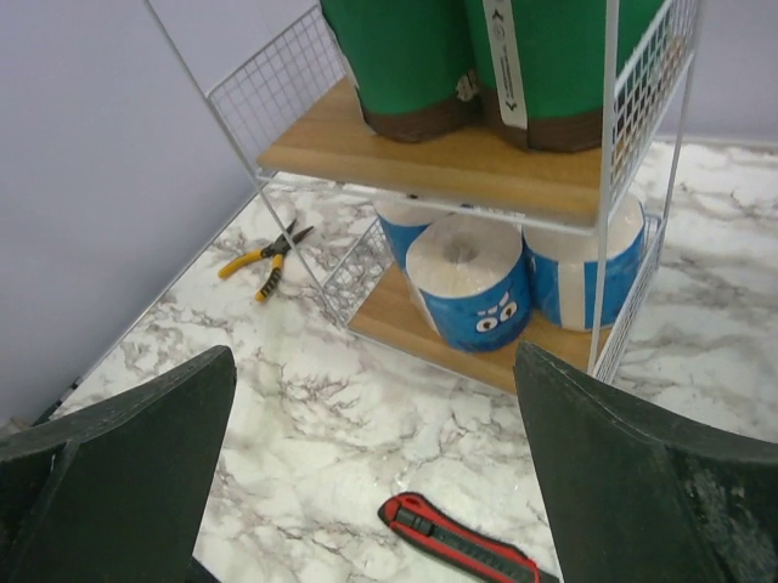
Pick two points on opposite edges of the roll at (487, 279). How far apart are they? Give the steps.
Real size ~ 10.0 cm
Endpoints: (419, 290), (525, 274)
Apparent size = sqrt((525 - 419)**2 + (290 - 274)**2) = 107 px
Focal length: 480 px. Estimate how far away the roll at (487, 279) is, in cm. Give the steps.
Distance from the camera = focal length * real size / apparent size = 480 * 10.0 / 107 = 44.9 cm
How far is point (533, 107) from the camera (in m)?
0.277
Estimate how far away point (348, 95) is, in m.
0.437
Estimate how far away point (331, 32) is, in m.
0.321
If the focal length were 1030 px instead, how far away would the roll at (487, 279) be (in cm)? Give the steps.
Distance from the camera = focal length * real size / apparent size = 1030 * 10.0 / 107 = 96.3 cm
